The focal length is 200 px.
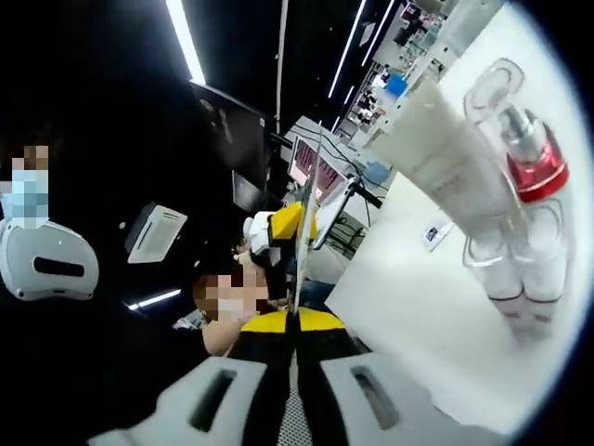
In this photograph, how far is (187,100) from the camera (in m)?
1.749

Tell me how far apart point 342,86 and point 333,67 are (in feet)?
2.882

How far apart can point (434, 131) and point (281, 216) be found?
0.516 ft

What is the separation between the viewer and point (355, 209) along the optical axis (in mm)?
2194

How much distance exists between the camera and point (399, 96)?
2.024 m

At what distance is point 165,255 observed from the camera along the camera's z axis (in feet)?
9.148

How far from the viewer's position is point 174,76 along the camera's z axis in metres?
1.340

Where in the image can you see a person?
(226, 302)

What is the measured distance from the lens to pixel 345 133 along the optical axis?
5.195m

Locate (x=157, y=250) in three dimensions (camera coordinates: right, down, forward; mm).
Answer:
(-2162, 439, 2503)

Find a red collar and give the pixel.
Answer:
[525, 153]

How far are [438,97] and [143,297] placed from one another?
4.533 meters

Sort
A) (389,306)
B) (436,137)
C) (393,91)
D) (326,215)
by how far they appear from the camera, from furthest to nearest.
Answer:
(393,91) → (326,215) → (389,306) → (436,137)

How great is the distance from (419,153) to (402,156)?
0.035 ft

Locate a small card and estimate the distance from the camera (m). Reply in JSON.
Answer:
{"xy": [433, 230], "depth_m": 0.267}

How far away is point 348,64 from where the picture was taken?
13.294ft

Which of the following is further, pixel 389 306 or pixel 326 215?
pixel 326 215

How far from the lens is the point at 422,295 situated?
0.211 m

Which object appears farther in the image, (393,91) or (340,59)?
(340,59)

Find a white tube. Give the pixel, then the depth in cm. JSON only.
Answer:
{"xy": [444, 160], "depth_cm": 6.9}

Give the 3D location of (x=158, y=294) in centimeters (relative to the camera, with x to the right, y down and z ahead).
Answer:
(-296.2, 155.2, 327.6)

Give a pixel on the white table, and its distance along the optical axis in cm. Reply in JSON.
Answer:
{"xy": [418, 316], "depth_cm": 19.3}
